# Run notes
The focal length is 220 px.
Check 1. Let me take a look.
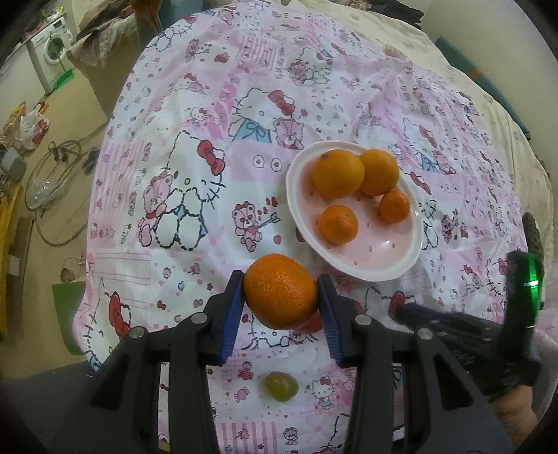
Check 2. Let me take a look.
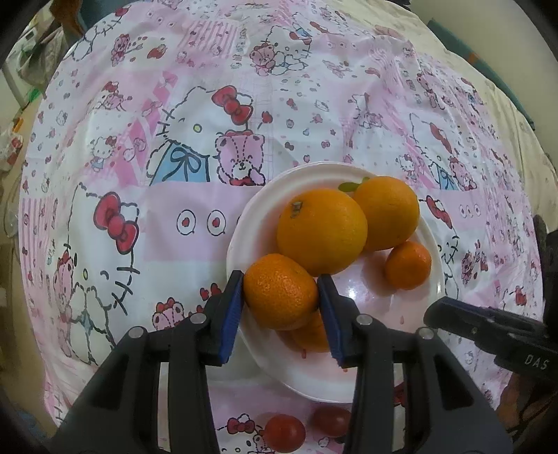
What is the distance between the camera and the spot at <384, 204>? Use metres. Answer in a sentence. The distance between the camera and the spot at <384, 204> comes out to 0.146 metres.
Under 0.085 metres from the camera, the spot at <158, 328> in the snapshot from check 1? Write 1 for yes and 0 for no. 0
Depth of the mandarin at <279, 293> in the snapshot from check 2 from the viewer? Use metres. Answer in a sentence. The depth of the mandarin at <279, 293> in the snapshot from check 2 is 0.099 metres.
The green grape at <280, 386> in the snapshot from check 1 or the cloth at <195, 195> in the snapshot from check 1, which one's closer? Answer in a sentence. When the cloth at <195, 195> in the snapshot from check 1 and the green grape at <280, 386> in the snapshot from check 1 are compared by distance to the camera, the closer is the green grape.
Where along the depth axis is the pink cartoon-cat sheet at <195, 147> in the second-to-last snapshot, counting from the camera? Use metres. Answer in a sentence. The pink cartoon-cat sheet at <195, 147> in the second-to-last snapshot appears at a camera distance of 0.219 metres.
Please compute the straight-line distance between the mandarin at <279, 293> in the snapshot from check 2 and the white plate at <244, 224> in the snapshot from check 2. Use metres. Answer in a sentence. The straight-line distance between the mandarin at <279, 293> in the snapshot from check 2 and the white plate at <244, 224> in the snapshot from check 2 is 0.061 metres.
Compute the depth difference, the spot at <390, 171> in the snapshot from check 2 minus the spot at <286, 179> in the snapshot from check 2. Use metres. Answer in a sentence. Along the depth axis, the spot at <390, 171> in the snapshot from check 2 lies beyond the spot at <286, 179> in the snapshot from check 2 by 0.046 metres.
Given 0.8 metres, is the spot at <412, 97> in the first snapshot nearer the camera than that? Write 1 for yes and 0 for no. 1
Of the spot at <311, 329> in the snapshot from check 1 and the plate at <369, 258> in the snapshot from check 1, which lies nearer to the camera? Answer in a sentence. Of the spot at <311, 329> in the snapshot from check 1 and the plate at <369, 258> in the snapshot from check 1, the lower depth value goes to the spot at <311, 329> in the snapshot from check 1.
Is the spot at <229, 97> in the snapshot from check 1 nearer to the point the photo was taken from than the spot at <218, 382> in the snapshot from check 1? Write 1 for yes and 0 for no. 0
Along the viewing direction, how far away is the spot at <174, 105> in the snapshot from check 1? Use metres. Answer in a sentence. The camera depth at the spot at <174, 105> in the snapshot from check 1 is 0.240 metres.
